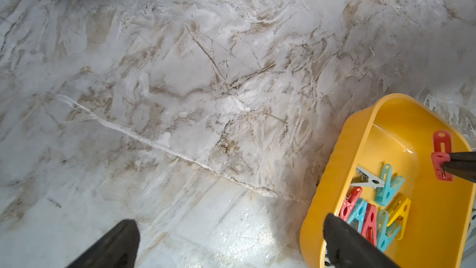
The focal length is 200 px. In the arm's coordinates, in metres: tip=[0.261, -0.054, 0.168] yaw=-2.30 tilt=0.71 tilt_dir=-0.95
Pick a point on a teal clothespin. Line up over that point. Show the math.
Teal clothespin: at (386, 193)
Where the gripper would land: (209, 187)
Gap right in the picture ≈ 0.251 m
Gap up in the picture ≈ -0.014 m
Picture right, in the arm's axes = (cos(yaw), sin(yaw)) = (cos(-2.30), sin(-2.30)) = (-0.666, -0.746)
Picture up, in the arm's axes = (-sin(yaw), cos(yaw)) = (0.746, -0.666)
Move = gap right × picture right + gap up × picture up = 0.251 × (-0.666, -0.746) + (-0.014) × (0.746, -0.666) = (-0.178, -0.178) m
Target = tip + move = (0.261, -0.054) + (-0.178, -0.178) = (0.083, -0.232) m
Length of the move = √((-0.178)² + (-0.178)²) = 0.252 m
Lined up to begin with (within 0.02 m)? 0.252 ≥ 0.02, so no
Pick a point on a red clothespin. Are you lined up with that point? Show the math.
Red clothespin: at (442, 136)
Where the gripper would land: (209, 187)
Gap right in the picture ≈ 0.264 m
Gap up in the picture ≈ 0.054 m
Picture right, in the arm's axes = (cos(yaw), sin(yaw)) = (cos(-2.30), sin(-2.30)) = (-0.666, -0.746)
Picture up, in the arm's axes = (-sin(yaw), cos(yaw)) = (0.746, -0.666)
Move = gap right × picture right + gap up × picture up = 0.264 × (-0.666, -0.746) + 0.054 × (0.746, -0.666) = (-0.136, -0.233) m
Target = tip + move = (0.261, -0.054) + (-0.136, -0.233) = (0.125, -0.287) m
Length of the move = √((-0.136)² + (-0.233)²) = 0.270 m
Lined up (within 0.02 m)? 0.270 ≥ 0.02, so no
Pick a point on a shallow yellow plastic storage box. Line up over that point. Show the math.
Shallow yellow plastic storage box: at (388, 133)
Where the gripper would land: (209, 187)
Gap right in the picture ≈ 0.276 m
Gap up in the picture ≈ 0.068 m
Picture right, in the arm's axes = (cos(yaw), sin(yaw)) = (cos(-2.30), sin(-2.30)) = (-0.666, -0.746)
Picture up, in the arm's axes = (-sin(yaw), cos(yaw)) = (0.746, -0.666)
Move = gap right × picture right + gap up × picture up = 0.276 × (-0.666, -0.746) + 0.068 × (0.746, -0.666) = (-0.133, -0.251) m
Target = tip + move = (0.261, -0.054) + (-0.133, -0.251) = (0.128, -0.305) m
Length of the move = √((-0.133)² + (-0.251)²) = 0.284 m
Lined up to begin with (within 0.02 m)? 0.284 ≥ 0.02, so no
